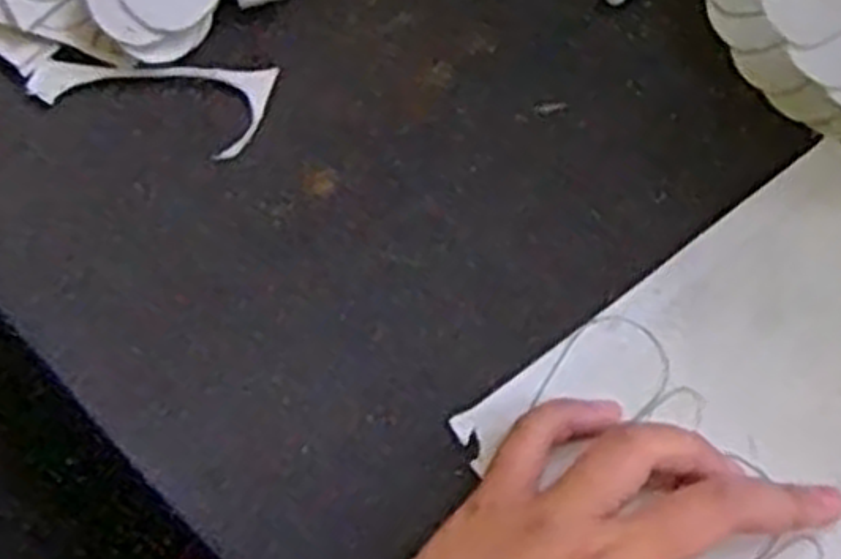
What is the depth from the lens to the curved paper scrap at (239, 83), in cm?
39.6
